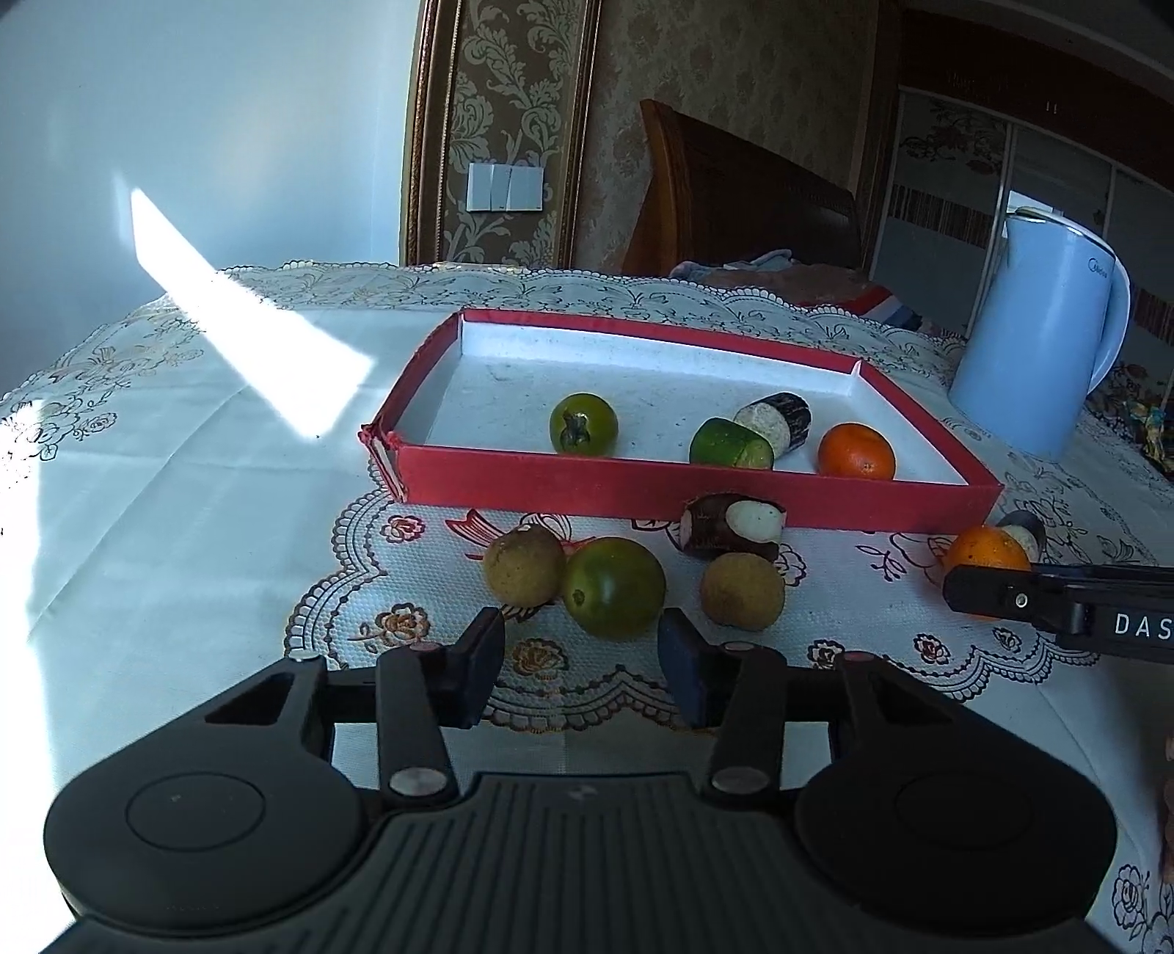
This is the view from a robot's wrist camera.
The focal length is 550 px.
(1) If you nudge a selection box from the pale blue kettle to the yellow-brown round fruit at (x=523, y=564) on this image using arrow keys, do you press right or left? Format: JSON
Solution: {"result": "left"}
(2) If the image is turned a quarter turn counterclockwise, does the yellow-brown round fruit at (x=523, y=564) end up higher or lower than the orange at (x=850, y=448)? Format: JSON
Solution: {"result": "lower"}
